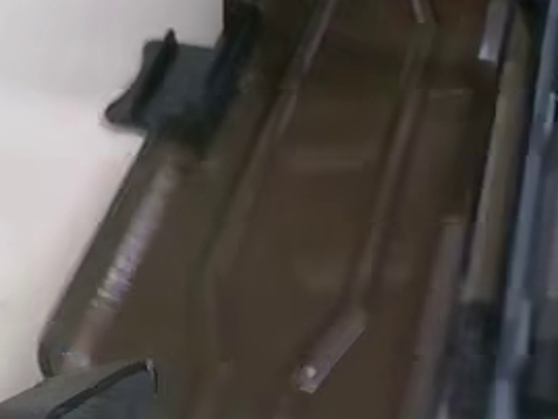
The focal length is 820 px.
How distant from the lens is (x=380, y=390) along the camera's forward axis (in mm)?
167

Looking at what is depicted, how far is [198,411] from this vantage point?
162mm

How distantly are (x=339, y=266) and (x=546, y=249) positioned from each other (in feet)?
0.154

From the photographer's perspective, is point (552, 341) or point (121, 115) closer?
point (552, 341)

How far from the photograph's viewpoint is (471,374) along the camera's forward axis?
0.554 ft

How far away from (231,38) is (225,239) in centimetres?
7.0

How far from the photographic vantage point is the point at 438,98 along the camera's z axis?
0.752ft

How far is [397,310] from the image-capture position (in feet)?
0.593

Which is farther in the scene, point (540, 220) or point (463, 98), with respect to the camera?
point (463, 98)

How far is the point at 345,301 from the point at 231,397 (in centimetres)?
3.4

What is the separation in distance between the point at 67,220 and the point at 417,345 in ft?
0.283

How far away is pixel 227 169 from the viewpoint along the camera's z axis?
207mm

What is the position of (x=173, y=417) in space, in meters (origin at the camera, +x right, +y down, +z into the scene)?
(-0.021, 0.041, 0.161)

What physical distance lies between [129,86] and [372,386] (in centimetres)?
10.8

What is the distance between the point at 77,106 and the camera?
0.732 ft

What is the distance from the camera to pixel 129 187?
0.198 meters

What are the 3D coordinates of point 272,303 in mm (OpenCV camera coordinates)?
(-1, 21, 180)

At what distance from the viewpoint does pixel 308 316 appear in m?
0.179

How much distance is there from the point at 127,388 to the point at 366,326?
0.092 meters

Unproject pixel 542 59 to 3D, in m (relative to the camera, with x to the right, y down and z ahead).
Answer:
(0.073, -0.042, 0.229)

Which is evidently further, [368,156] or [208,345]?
[368,156]
